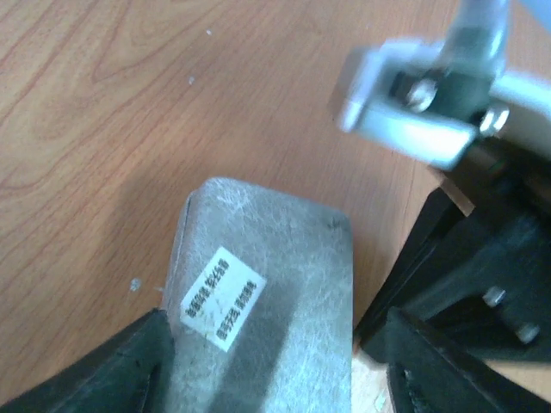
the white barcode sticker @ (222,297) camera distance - 0.106 metres
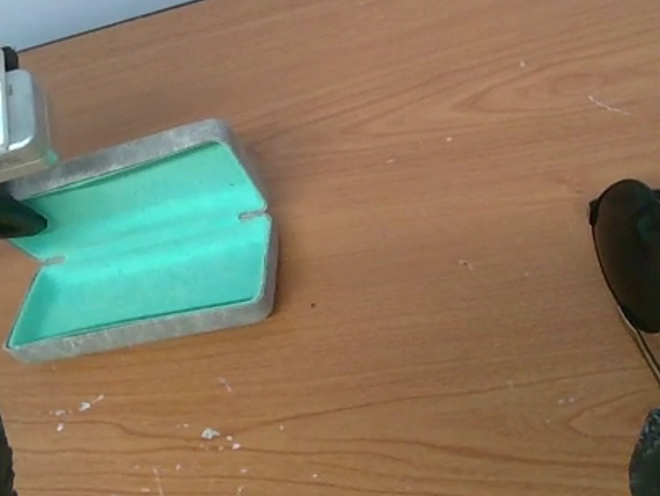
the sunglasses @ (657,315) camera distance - 0.258 metres
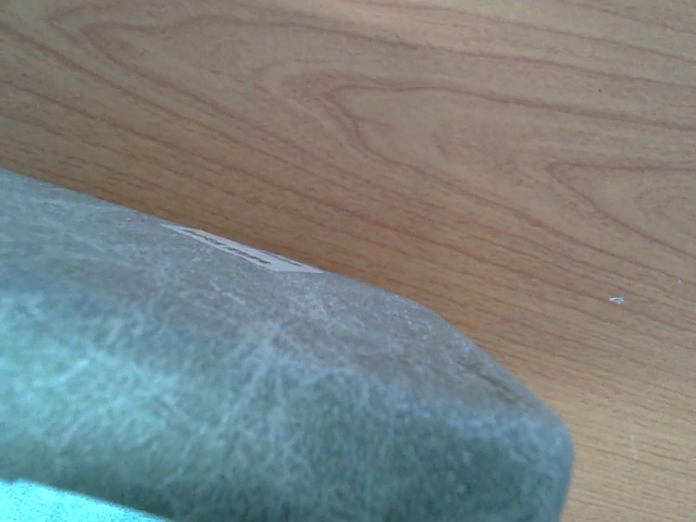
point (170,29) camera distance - 0.113 metres
